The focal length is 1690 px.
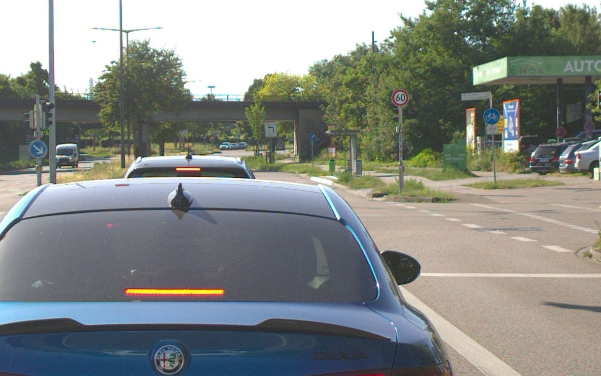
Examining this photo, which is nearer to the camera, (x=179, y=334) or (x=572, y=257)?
(x=179, y=334)

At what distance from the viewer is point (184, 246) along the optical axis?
5.06 metres

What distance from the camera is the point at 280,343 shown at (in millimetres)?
4550

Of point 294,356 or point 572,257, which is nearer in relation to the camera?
point 294,356

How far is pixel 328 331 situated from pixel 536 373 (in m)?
7.34

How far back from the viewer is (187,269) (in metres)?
4.79

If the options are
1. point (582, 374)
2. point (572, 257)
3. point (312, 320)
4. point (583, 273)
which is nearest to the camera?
point (312, 320)

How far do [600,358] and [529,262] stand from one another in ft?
35.3

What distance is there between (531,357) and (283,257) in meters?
8.14

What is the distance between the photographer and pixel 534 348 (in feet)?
44.6

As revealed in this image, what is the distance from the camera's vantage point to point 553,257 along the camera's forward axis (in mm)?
24751

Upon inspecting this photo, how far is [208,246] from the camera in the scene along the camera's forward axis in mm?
5099

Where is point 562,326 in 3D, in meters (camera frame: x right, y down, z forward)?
(2.38, 1.25, 15.43)

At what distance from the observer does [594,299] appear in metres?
18.1

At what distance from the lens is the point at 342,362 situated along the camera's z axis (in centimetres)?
464

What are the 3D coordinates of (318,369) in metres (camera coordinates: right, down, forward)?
(0.05, 0.49, 4.60)

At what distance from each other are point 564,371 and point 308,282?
24.2ft

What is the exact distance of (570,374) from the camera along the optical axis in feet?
39.1

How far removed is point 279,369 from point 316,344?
0.13 meters

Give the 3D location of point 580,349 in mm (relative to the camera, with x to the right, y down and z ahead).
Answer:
(2217, 1270, 13457)

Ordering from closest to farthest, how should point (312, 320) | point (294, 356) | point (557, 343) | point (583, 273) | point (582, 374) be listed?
point (294, 356)
point (312, 320)
point (582, 374)
point (557, 343)
point (583, 273)

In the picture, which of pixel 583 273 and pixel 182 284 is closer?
pixel 182 284

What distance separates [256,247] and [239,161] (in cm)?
1101
